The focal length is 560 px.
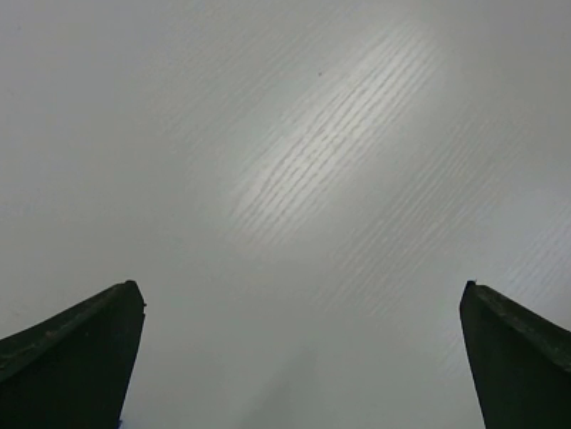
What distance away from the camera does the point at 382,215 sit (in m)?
0.362

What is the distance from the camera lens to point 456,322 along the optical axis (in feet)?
1.175

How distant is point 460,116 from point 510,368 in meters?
0.295

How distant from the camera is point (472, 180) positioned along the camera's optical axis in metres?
0.372

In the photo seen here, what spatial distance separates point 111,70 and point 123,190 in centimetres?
7.6

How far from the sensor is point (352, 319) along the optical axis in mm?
351

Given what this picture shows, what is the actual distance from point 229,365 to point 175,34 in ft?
0.690

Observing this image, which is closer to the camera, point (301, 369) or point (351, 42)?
point (301, 369)

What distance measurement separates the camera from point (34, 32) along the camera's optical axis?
1.160ft

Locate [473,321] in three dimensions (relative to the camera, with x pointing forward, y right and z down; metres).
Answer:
(0.136, 0.047, 0.027)

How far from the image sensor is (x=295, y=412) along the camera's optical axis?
34.1cm

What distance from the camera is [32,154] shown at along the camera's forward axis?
1.129 ft

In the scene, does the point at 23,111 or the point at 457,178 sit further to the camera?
the point at 457,178

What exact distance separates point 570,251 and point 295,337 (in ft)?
0.655

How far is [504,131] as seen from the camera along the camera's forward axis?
37.9cm

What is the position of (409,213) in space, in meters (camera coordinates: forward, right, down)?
(0.364, 0.082, -0.001)

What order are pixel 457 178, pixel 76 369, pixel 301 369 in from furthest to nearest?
pixel 457 178, pixel 301 369, pixel 76 369

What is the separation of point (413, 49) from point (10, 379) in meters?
0.346

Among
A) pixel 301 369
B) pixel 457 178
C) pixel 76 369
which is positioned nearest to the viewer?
pixel 76 369

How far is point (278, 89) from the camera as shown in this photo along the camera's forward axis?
0.365m

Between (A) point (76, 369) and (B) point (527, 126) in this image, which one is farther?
(B) point (527, 126)

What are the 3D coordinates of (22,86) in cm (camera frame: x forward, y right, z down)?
(34.9, -15.9, -7.7)

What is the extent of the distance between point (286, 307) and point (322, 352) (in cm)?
3.6
